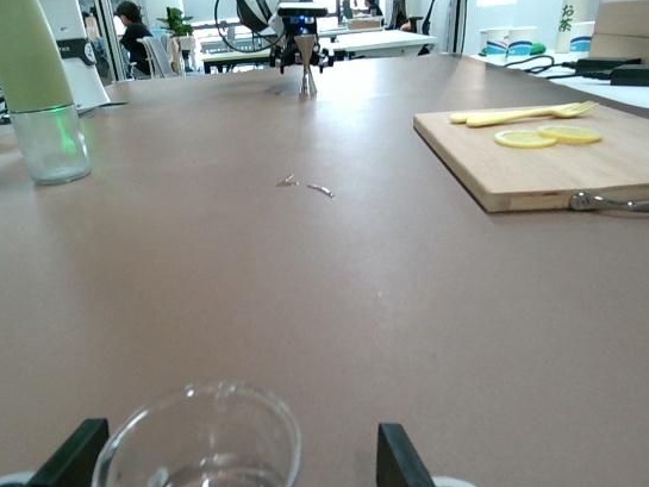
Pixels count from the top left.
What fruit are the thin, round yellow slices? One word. Lemon
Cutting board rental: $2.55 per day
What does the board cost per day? The board costs $2.55 per day.
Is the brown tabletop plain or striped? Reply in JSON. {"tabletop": "plain"}
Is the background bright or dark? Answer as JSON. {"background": "bright"}
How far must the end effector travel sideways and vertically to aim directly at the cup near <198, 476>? left 0.018 m, down 0.017 m
